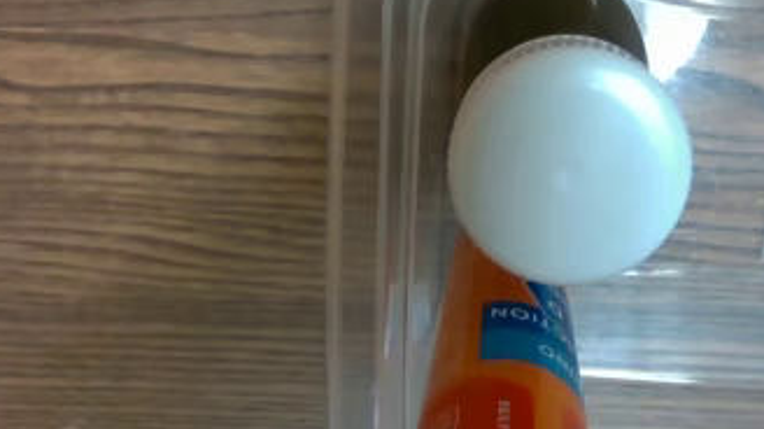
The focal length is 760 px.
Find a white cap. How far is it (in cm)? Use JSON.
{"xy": [571, 150], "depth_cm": 8.7}
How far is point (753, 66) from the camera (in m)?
0.199
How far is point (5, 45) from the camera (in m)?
0.194
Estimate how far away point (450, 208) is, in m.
0.209
